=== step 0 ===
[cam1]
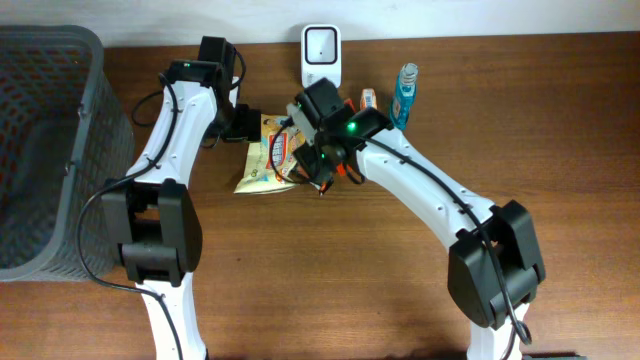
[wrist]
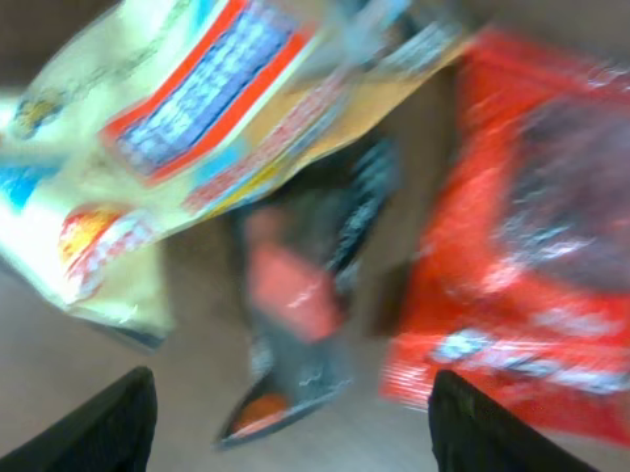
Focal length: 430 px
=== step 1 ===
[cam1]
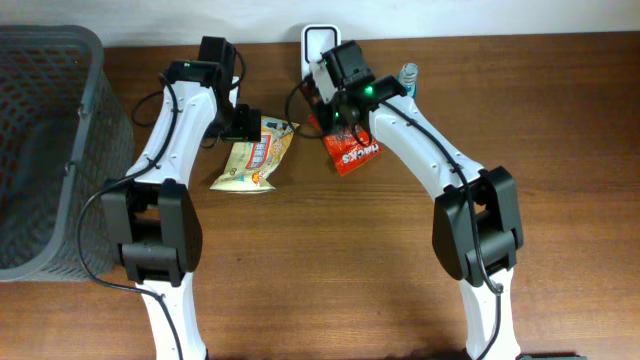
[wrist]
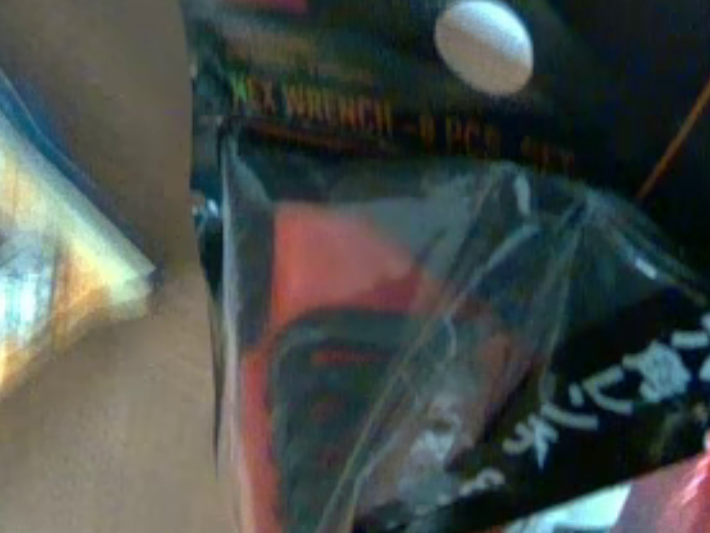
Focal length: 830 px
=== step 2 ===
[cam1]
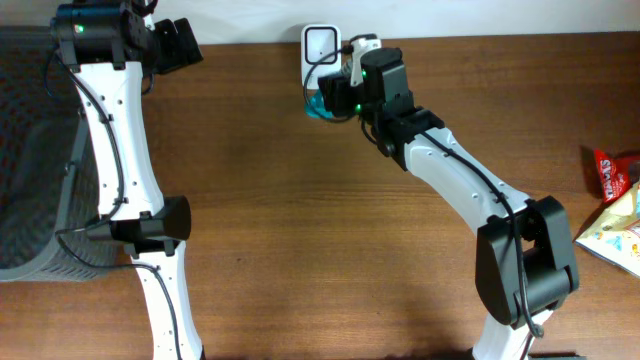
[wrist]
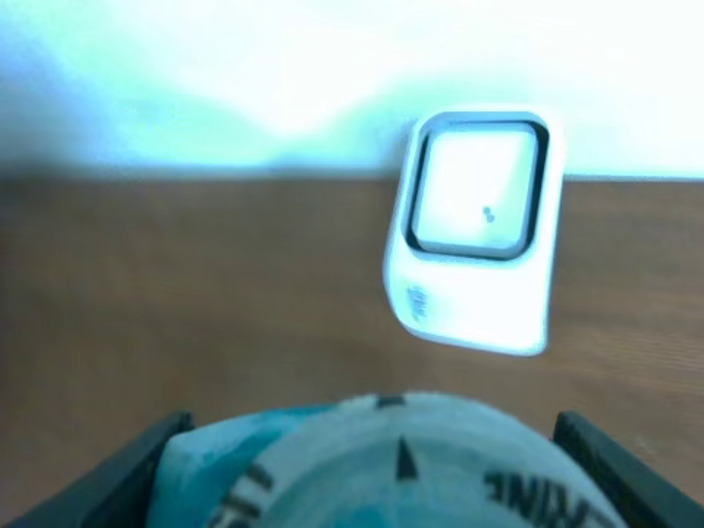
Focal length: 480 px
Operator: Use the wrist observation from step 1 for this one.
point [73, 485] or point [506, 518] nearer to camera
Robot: The nearer one is point [506, 518].
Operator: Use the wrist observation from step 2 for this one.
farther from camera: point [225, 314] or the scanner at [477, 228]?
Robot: It's point [225, 314].
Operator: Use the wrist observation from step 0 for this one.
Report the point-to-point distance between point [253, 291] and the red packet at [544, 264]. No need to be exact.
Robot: Around 13 cm.
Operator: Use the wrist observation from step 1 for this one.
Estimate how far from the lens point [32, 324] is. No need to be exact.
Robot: About 17 cm.
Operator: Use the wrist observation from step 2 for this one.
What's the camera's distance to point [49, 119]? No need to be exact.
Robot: Maybe 51 cm.
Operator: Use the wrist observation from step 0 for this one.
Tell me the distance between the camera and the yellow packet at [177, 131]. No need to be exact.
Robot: Estimated at 16 cm.
